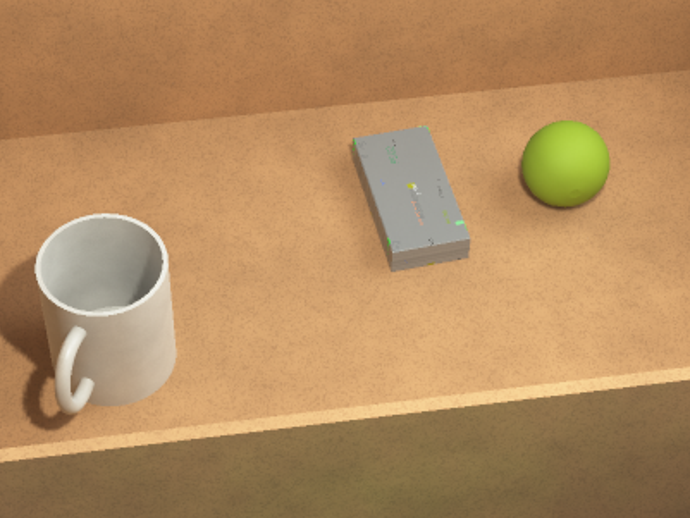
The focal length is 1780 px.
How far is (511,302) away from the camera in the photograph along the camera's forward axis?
1.215m

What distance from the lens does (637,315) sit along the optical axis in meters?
1.209

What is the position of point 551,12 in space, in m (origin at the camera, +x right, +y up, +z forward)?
(0.149, 0.178, 1.290)

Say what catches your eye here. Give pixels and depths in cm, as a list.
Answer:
- mug (107,281): 117.8 cm
- box (410,198): 124.2 cm

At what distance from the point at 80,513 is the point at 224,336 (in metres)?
0.239

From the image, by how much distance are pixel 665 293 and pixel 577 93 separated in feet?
0.641

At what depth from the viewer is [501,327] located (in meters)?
1.200

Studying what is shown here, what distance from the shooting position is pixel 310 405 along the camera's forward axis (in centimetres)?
115.7

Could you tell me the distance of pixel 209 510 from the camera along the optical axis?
0.997m

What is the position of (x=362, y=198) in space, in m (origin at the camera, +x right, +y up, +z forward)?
(0.012, 0.043, 1.271)

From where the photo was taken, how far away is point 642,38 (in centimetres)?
132.6

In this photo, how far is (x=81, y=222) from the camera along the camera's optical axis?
1.128 m

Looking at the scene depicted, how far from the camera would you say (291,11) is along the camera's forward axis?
124.9 cm
